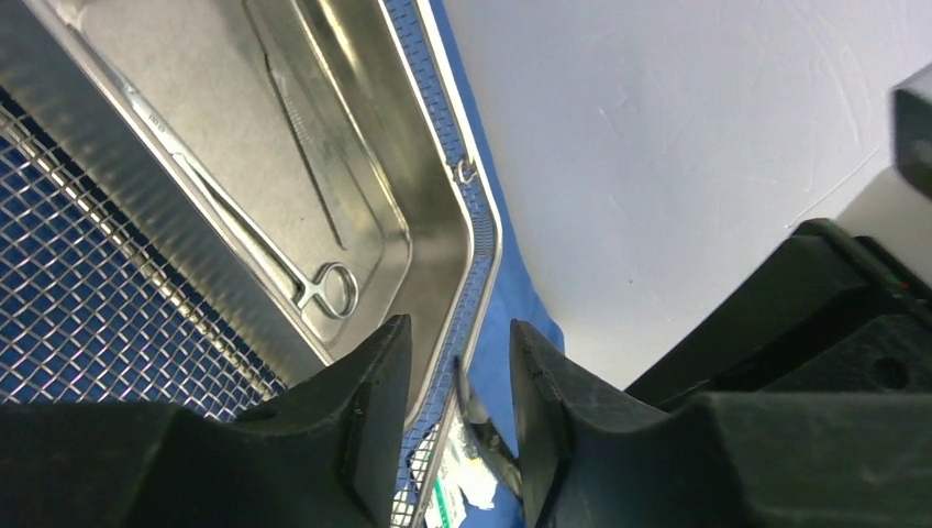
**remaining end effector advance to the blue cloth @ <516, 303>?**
0.246 meters.

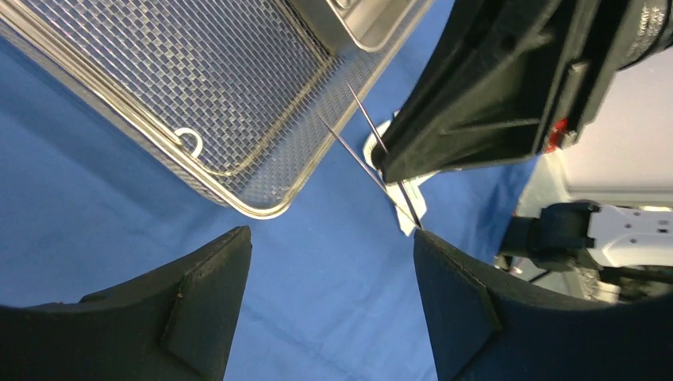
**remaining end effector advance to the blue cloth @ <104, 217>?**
0.045 meters.

